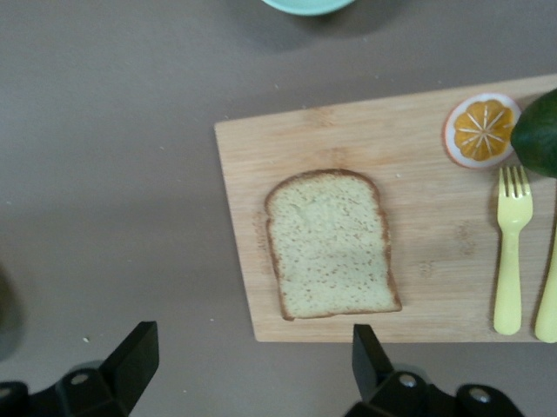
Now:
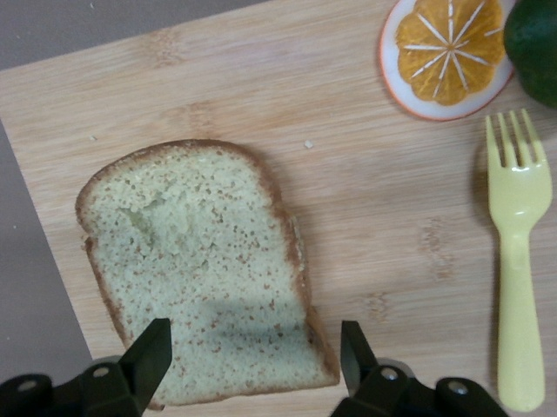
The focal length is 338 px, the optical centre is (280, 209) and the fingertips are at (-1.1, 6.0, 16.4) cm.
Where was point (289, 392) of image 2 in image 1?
[371, 314]
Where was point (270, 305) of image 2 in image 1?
[368, 263]
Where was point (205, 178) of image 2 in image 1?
[343, 191]
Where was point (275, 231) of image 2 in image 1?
[377, 222]
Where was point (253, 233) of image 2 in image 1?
[365, 222]
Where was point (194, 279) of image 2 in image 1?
[327, 245]
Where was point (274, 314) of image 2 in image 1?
[370, 268]
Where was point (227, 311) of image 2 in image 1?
[343, 264]
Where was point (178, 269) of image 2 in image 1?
[319, 239]
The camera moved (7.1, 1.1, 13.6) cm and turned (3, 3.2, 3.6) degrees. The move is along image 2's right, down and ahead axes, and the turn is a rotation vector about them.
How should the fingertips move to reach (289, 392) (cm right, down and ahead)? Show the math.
Match in image 1: (371, 314)
Lens distortion: small
Corrected for the turn = (371, 314) rotated by (-3, -3.2, -3.6) degrees = (359, 327)
Disparity in x = 359 − 289 = 70 px
Pixels from centre = 359 − 280 = 79 px
Depth = (focal length × move right − pixels from centre × move ahead) / disparity = (338 × 7.1 − 79 × 13.6) / 70 = (2399.8 − 1074.4) / 70 = 1325.4 / 70 = 18.9 cm
Right of the camera = (x − centre x) × depth / focal length = (289 − 280) × 18.9 / 338 = 0.5 cm
Down from the camera = (y − centre y) × depth / focal length = (392 − 209) × 18.9 / 338 = 10.2 cm
Offset = (right, down, depth) − fingertips = (0.5, 10.2, 18.9) − (-1.1, 6.0, 16.4) = (1.6, 4.2, 2.5) cm
Between the fingers? no
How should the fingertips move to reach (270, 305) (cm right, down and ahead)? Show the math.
Match in image 1: (368, 263)
Lens distortion: small
Corrected for the turn = (368, 263) rotated by (-3, -3.2, -3.6) degrees = (353, 275)
Disparity in x = 353 − 270 = 83 px
Pixels from centre = 353 − 280 = 73 px
Depth = (focal length × move right − pixels from centre × move ahead) / disparity = (338 × 7.1 − 73 × 13.6) / 83 = (2399.8 − 992.8) / 83 = 1407 / 83 = 17.0 cm
Right of the camera = (x − centre x) × depth / focal length = (270 − 280) × 17.0 / 338 = -0.5 cm
Down from the camera = (y − centre y) × depth / focal length = (305 − 209) × 17.0 / 338 = 4.8 cm
Offset = (right, down, depth) − fingertips = (-0.5, 4.8, 17.0) − (-1.1, 6.0, 16.4) = (0.6, -1.2, 0.6) cm
Between the fingers? maybe
